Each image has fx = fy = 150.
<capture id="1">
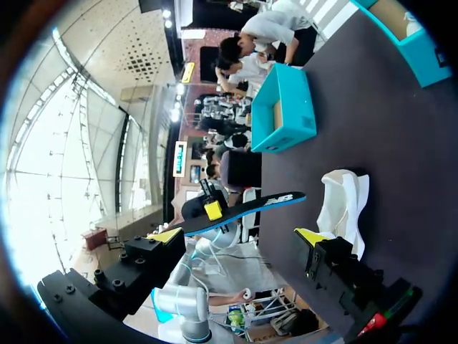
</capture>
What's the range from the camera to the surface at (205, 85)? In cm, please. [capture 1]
552.4
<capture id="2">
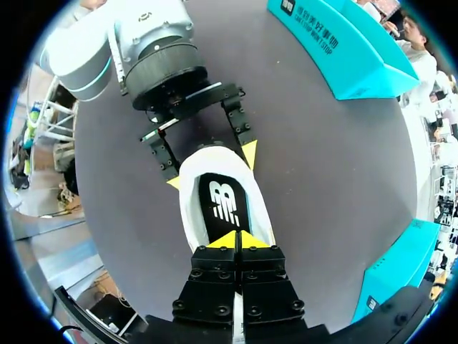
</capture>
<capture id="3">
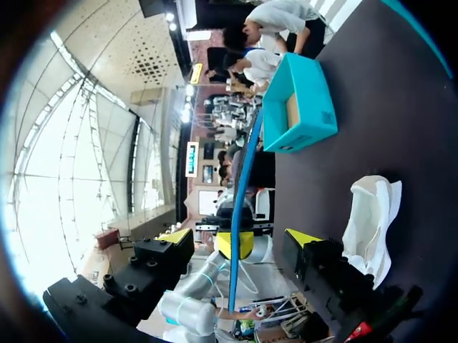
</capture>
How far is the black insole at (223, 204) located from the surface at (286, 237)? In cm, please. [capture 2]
12.6
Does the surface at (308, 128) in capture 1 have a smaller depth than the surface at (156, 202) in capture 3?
Yes.
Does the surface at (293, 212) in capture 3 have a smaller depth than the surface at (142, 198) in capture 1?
Yes.
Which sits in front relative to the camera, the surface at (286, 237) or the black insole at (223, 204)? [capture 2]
black insole at (223, 204)
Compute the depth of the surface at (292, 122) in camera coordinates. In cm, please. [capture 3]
67.2
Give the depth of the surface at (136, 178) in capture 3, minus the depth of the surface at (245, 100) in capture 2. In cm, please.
516.3
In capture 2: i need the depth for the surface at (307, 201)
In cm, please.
22.3
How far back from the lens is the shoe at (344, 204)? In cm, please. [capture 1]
28.4
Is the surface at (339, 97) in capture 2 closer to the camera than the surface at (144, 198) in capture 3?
Yes.
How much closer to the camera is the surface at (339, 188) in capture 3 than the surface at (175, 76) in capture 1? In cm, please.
473.9
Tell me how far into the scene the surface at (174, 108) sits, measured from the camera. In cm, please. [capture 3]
597.5
